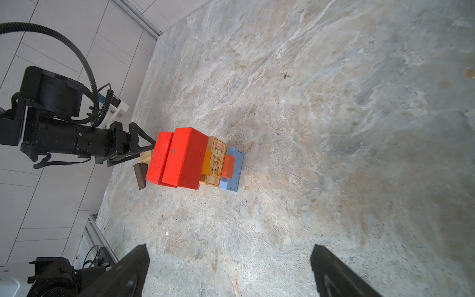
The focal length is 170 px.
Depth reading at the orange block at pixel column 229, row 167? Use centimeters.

approximately 23.4 cm

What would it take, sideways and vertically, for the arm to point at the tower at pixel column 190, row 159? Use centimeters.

3.9 cm to the left; 0.8 cm up

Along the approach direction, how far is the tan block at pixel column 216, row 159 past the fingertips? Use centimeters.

approximately 13.7 cm

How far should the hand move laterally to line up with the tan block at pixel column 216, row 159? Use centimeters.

1.4 cm to the left

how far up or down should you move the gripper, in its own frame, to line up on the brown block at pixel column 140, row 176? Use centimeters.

14.7 cm down

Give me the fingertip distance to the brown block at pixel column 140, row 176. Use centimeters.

approximately 42.0 cm

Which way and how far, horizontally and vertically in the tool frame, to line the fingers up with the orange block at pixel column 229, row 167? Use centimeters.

0.4 cm to the right; 2.7 cm down

